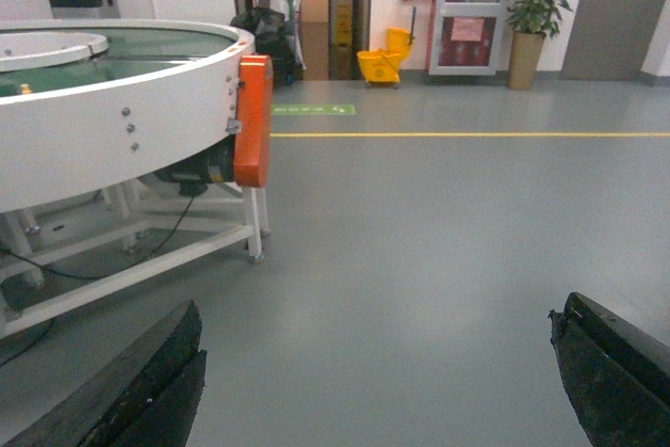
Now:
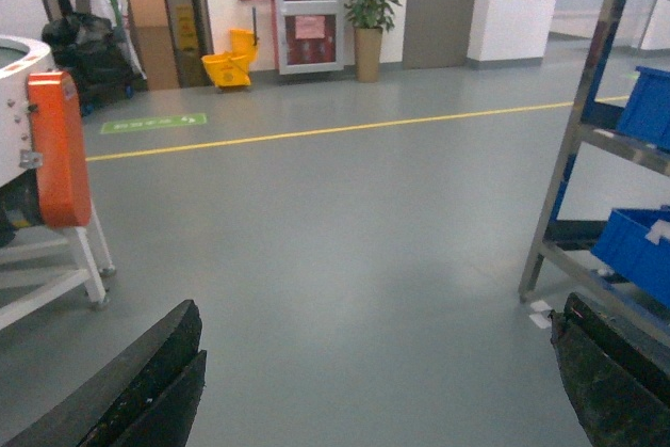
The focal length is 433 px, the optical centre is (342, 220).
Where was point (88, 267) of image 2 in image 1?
[254, 225]
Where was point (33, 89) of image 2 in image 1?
[243, 68]
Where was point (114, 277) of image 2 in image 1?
[268, 239]
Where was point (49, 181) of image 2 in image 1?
[243, 146]
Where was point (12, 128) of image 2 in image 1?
[225, 99]
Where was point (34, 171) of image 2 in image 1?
[234, 136]
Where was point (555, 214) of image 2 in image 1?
out of view
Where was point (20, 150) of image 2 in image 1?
[228, 118]
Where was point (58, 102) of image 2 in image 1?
[259, 81]
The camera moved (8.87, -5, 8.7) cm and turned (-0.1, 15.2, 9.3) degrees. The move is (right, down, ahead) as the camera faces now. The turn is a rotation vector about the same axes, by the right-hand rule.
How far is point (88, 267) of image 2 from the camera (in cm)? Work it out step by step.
Match in image 1: (254, 225)
Lens distortion: small
With the camera's turn undone = (254, 225) rotated by (0.1, -15.2, -9.3) degrees = (127, 250)
Disparity in x = 127 - 88 = 39 px
Pixels from centre = 127 - 342 = -215 px
Depth = (focal length * move right - pixels from centre * move ahead) / disparity = (433 * 8.87 - (-215) * 8.7) / 39 = (3840.71 - (-1870.5)) / 39 = 5711.21 / 39 = 146.4 cm
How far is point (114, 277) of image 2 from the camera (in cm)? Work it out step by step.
Match in image 1: (268, 239)
Lens distortion: small
With the camera's turn undone = (268, 239) rotated by (0.1, -15.2, -9.3) degrees = (146, 262)
Disparity in x = 146 - 114 = 32 px
Pixels from centre = 146 - 342 = -196 px
Depth = (focal length * move right - pixels from centre * move ahead) / disparity = (433 * 8.87 - (-196) * 8.7) / 32 = (3840.71 - (-1705.2)) / 32 = 5545.91 / 32 = 173.3 cm
